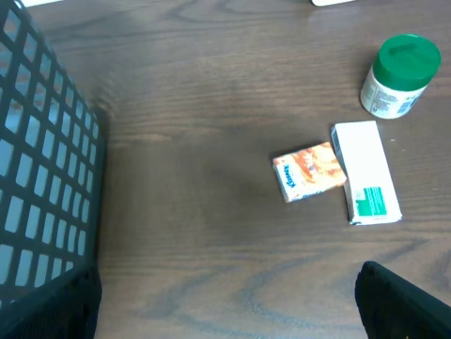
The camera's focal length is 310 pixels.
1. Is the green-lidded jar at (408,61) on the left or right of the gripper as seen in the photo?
Right
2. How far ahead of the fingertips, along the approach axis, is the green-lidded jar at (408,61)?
28.8 centimetres
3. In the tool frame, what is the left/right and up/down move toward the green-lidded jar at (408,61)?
Right: 20.2 centimetres, up: 3.2 centimetres
